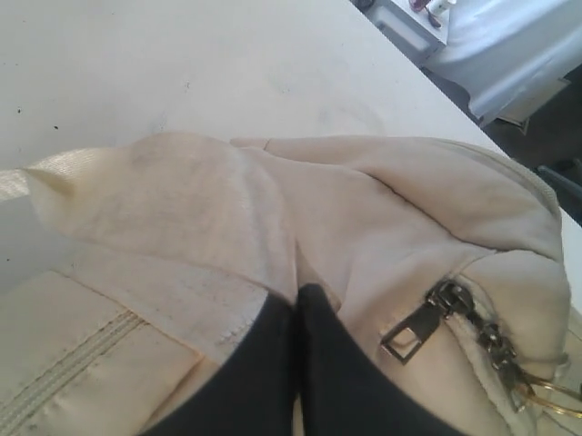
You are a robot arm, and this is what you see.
closer one? the spot at pixel (313, 87) / the spot at pixel (319, 356) the spot at pixel (319, 356)
Find the depth of the spot at pixel (141, 133). 0.327 m
Depth check: is the spot at pixel (21, 272) in front of the spot at pixel (134, 92) from the camera's point of view? Return a boolean. true
